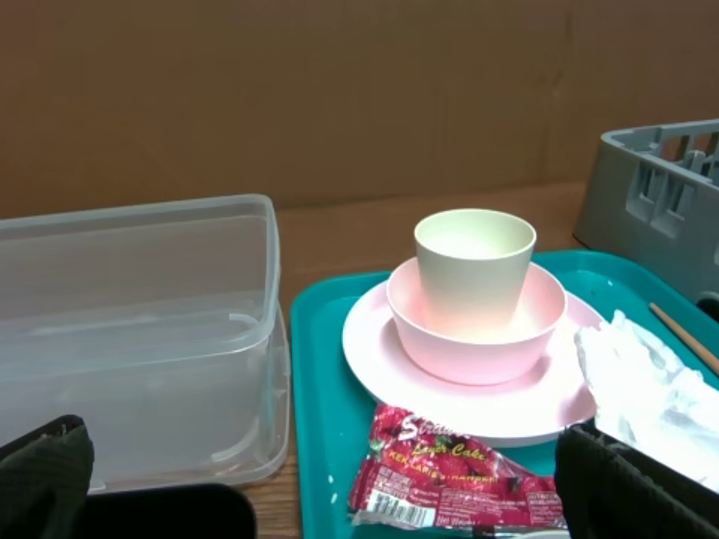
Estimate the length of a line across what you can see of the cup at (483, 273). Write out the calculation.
Physical size: about 6.6 cm
Edge pixels: (420, 273), (526, 273)
Apparent size = 526 - 420 = 106 px
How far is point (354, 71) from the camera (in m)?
0.537
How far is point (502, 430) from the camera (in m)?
0.283
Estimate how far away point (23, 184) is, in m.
0.575
